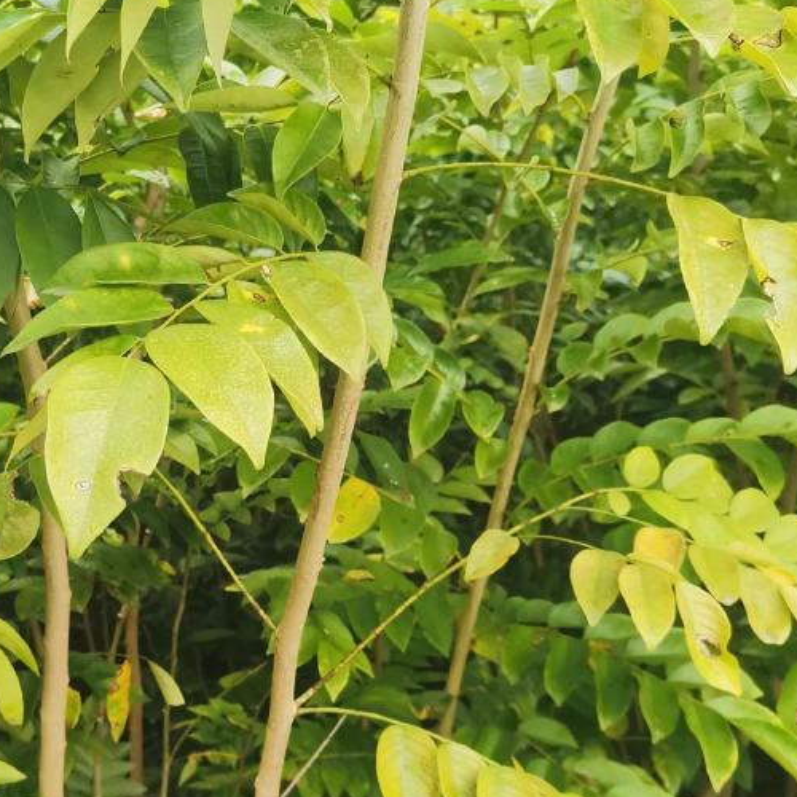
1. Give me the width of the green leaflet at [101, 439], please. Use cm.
I'd put it at 4.6 centimeters.
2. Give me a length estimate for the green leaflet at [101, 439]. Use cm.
I'd put the green leaflet at [101, 439] at 7.9 centimeters.
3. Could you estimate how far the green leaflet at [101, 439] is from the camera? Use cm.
Roughly 55.7 centimeters.
